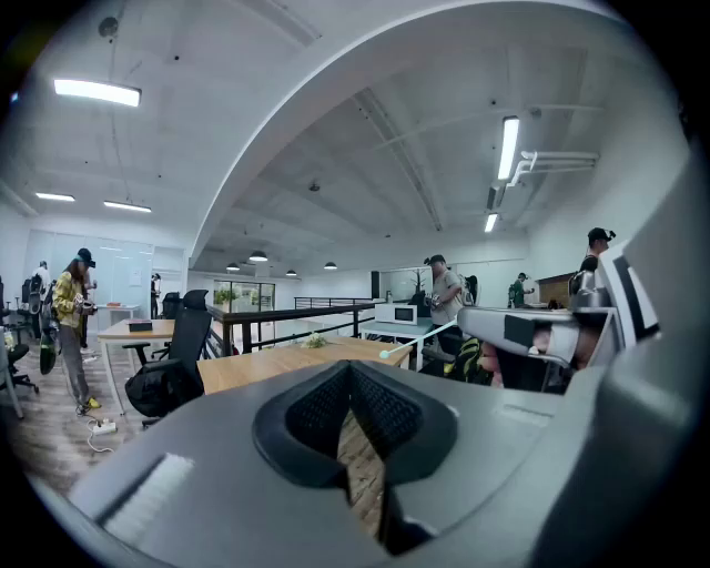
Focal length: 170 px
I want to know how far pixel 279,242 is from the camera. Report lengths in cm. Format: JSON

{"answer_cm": 642.4}

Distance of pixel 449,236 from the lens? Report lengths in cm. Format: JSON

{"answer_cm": 535.1}

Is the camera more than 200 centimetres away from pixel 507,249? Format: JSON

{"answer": true}

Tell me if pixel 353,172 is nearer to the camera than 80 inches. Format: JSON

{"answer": false}

